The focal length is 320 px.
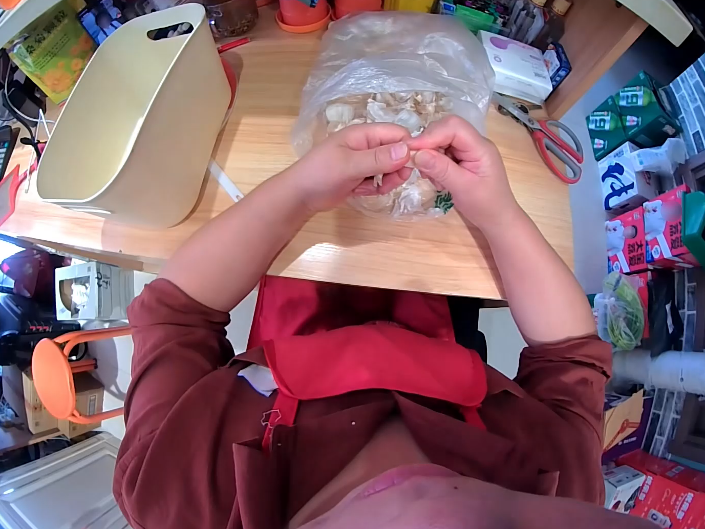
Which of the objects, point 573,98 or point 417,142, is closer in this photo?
point 417,142

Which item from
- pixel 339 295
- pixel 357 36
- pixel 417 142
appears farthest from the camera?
pixel 339 295

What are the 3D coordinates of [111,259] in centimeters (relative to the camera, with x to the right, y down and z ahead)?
(-91.0, -1.4, 93.0)

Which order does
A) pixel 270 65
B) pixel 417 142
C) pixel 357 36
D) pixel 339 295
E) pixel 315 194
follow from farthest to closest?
pixel 339 295
pixel 270 65
pixel 357 36
pixel 315 194
pixel 417 142

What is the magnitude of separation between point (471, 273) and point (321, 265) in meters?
0.17

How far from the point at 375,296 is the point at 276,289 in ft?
0.68

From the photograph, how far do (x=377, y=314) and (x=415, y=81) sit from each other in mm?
500

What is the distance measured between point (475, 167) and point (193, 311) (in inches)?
11.14

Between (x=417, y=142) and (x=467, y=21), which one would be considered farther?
(x=467, y=21)

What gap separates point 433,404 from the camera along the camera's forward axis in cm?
22.4

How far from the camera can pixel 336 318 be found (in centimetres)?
62.2

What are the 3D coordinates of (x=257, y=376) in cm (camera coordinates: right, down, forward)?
(-8.3, 9.8, 25.4)

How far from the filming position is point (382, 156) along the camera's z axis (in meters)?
0.24

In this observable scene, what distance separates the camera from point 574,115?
4.056 ft

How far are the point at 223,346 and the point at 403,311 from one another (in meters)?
0.40

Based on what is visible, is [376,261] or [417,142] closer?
[417,142]

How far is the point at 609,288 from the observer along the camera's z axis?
2.947 feet

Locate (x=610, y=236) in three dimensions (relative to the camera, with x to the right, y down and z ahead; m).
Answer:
(1.183, -0.117, 1.072)

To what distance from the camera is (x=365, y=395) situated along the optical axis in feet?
0.80

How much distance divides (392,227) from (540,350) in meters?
0.22

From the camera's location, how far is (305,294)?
57.6 centimetres

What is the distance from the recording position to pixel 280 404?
0.22 metres

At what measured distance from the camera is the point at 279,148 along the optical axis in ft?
1.19
